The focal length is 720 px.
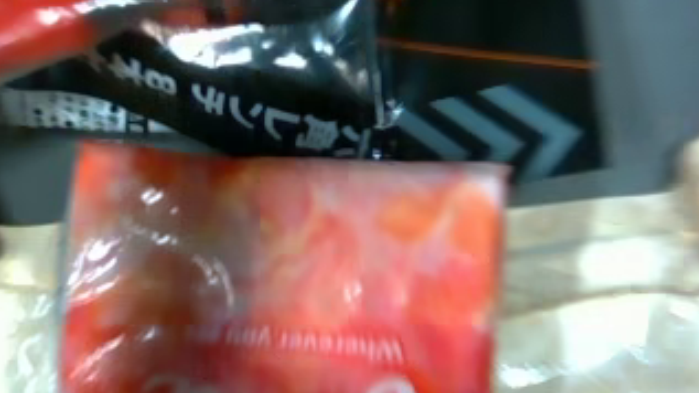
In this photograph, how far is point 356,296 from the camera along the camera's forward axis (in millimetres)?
82

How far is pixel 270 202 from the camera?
83mm

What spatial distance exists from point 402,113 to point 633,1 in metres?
0.045

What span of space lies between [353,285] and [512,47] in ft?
0.151

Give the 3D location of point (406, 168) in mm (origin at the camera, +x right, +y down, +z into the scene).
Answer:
(6, -3, 86)

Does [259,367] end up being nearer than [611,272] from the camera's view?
Yes

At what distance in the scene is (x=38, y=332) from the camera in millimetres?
111

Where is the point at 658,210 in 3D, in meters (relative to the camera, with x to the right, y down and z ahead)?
(0.047, 0.002, 0.116)

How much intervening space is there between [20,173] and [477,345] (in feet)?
0.258

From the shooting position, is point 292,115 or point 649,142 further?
point 649,142

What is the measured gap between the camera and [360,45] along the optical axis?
0.101 metres

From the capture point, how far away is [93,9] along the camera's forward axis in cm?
8.6

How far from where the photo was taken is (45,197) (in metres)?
0.114

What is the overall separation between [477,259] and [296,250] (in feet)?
0.068

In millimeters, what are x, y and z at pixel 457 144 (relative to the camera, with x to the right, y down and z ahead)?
(15, -7, 105)

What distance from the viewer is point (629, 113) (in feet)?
0.409

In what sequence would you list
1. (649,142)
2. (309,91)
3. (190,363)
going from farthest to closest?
(649,142), (309,91), (190,363)

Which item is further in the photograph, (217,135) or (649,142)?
(649,142)

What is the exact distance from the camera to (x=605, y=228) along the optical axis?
0.116 meters

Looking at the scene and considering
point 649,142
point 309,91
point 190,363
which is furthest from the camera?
point 649,142

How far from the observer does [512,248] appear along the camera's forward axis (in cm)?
11.4

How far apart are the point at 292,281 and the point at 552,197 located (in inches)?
2.17

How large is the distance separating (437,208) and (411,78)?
2.7 centimetres
